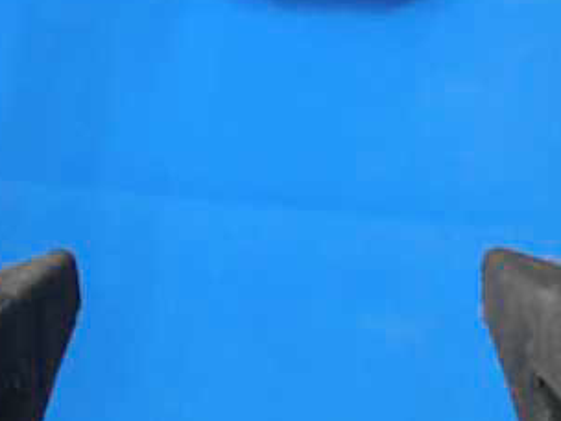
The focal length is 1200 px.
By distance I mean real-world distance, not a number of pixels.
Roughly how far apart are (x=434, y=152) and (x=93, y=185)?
6.66 inches

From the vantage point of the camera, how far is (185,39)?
0.648 metres

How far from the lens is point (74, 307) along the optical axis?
6.33 inches

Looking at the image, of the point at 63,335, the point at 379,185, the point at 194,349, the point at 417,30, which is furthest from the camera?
the point at 417,30

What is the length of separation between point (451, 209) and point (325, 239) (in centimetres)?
6.4

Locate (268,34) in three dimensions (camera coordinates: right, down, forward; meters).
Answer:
(-0.006, -0.096, 0.653)

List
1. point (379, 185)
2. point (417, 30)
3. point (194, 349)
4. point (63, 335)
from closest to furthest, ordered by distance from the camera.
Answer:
point (63, 335), point (194, 349), point (379, 185), point (417, 30)

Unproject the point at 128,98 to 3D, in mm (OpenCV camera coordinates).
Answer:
(-78, -57, 615)

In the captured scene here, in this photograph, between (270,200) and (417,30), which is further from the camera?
(417,30)

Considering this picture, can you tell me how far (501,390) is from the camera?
1.665ft

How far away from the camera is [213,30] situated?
2.144 ft

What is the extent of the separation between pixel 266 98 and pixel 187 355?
0.166 meters

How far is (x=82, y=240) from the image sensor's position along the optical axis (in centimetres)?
54.9

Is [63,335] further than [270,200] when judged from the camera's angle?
No

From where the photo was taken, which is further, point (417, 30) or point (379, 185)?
point (417, 30)

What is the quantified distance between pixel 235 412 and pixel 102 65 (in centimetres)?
22.4

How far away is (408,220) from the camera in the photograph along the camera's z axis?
0.569m

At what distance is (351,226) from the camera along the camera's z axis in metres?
0.565

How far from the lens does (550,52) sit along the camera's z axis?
647 millimetres

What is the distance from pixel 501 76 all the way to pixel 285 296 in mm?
186

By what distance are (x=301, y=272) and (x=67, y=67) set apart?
0.588 feet

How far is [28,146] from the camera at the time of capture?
0.587m

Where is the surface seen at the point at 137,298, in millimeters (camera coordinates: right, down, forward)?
(-63, 39, 529)
